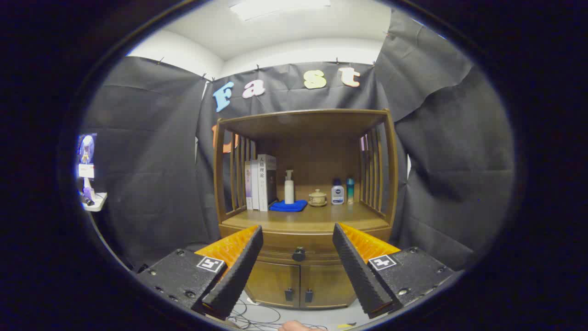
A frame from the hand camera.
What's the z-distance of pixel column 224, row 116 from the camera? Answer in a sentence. The scene depth at pixel column 224, row 116 is 112.5 centimeters.
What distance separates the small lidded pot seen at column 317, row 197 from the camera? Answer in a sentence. The depth of the small lidded pot seen at column 317, row 197 is 63.0 centimeters.
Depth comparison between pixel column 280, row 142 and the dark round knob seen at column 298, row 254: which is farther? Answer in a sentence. Of the pair pixel column 280, row 142 and the dark round knob seen at column 298, row 254, the one farther out is pixel column 280, row 142.
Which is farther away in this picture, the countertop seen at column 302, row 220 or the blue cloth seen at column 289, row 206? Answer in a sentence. Measured from the camera, the farther of the countertop seen at column 302, row 220 and the blue cloth seen at column 289, row 206 is the blue cloth.
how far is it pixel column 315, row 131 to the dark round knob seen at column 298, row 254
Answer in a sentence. The distance from pixel column 315, row 131 to the dark round knob seen at column 298, row 254 is 50.8 centimeters.
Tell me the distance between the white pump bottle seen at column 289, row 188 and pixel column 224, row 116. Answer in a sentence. The direct distance between the white pump bottle seen at column 289, row 188 and pixel column 224, row 116 works out to 99.1 centimeters.
